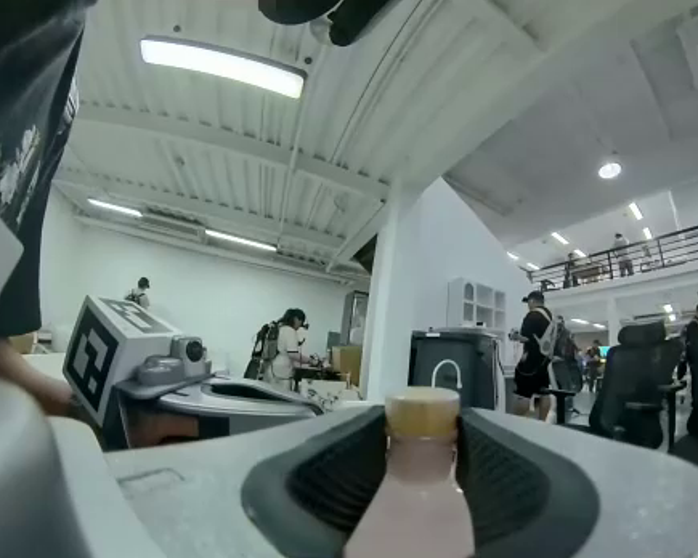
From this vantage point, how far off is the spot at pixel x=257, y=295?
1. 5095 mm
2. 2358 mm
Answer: 1
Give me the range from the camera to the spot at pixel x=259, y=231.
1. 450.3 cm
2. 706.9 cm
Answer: 1
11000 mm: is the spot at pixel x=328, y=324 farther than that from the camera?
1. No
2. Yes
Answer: 1
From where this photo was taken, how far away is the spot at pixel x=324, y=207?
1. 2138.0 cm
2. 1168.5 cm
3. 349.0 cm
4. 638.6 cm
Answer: 3
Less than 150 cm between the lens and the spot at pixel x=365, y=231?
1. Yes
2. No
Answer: 2
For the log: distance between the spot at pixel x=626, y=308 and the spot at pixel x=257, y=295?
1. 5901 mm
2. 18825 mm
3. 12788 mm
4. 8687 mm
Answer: 4
